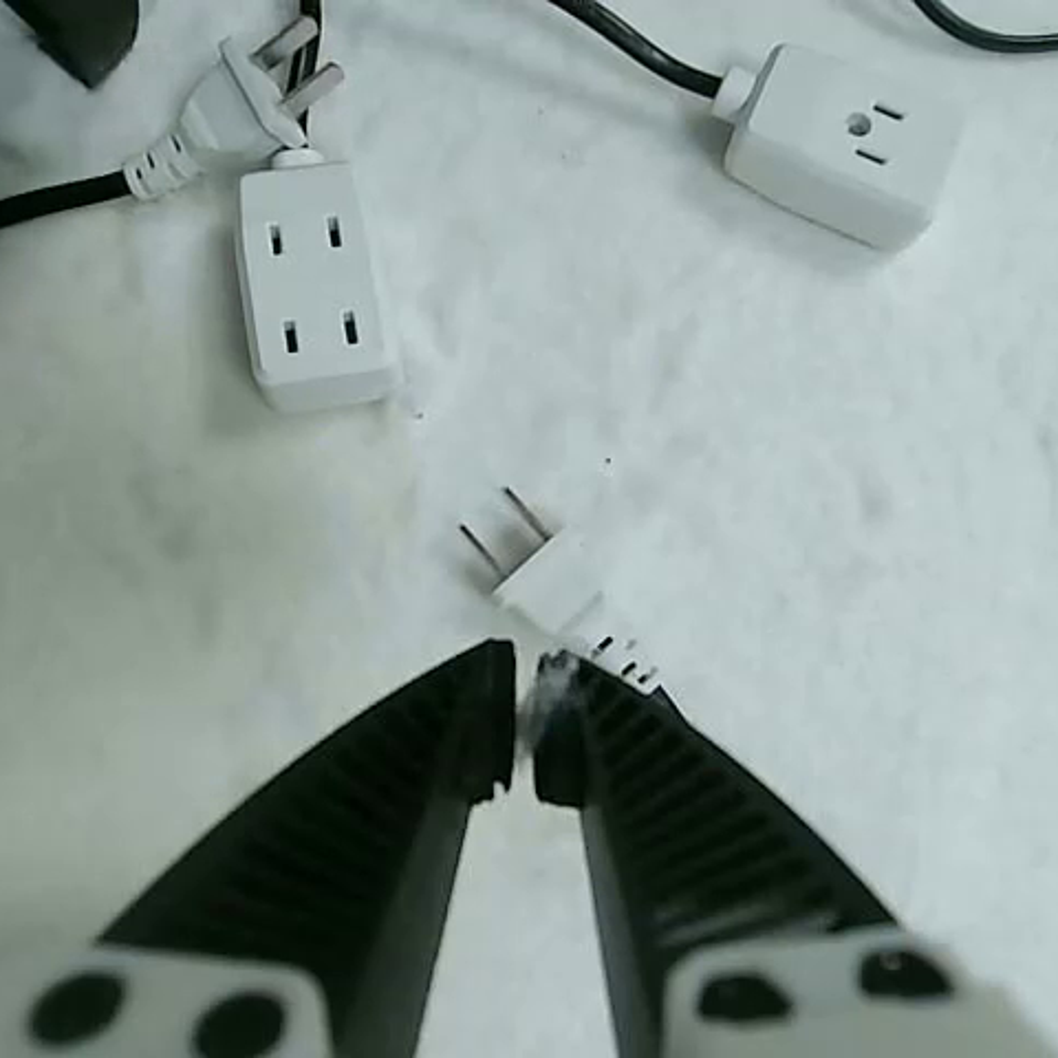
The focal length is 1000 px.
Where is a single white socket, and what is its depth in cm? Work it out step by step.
Position in the image: (849, 144)
Edges: (742, 103), (940, 190)
Apparent size = sqrt((940 - 742)**2 + (190 - 103)**2) = 216 px
Actual size ~ 4.7 cm
Distance = focal length * actual size / apparent size = 1000 * 4.7 / 216 = 21.8 cm
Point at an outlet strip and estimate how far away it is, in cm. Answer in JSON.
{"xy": [309, 287], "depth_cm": 20.5}
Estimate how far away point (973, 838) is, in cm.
21.8
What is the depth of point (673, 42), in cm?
24.1
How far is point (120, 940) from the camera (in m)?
0.080
